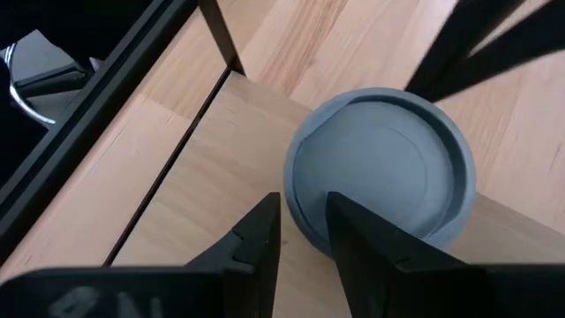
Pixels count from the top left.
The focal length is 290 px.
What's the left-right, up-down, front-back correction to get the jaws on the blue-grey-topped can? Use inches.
Measured from the fingertips in the gripper frame, the blue-grey-topped can lies 1.1 inches right, 0.8 inches up and 0.2 inches forward.
